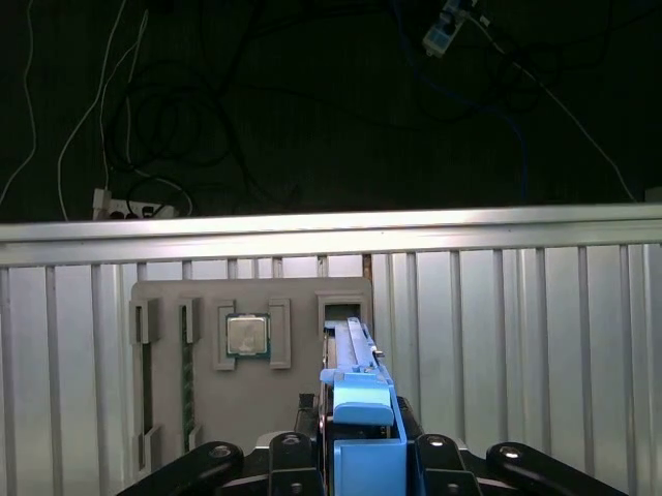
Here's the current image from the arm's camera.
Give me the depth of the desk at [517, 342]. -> about 373 millimetres
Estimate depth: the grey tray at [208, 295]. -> about 350 millimetres
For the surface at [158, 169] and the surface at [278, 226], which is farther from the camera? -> the surface at [158, 169]
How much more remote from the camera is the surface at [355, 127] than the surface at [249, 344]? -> about 865 millimetres
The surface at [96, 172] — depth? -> about 1184 millimetres
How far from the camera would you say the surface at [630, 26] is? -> about 1236 millimetres
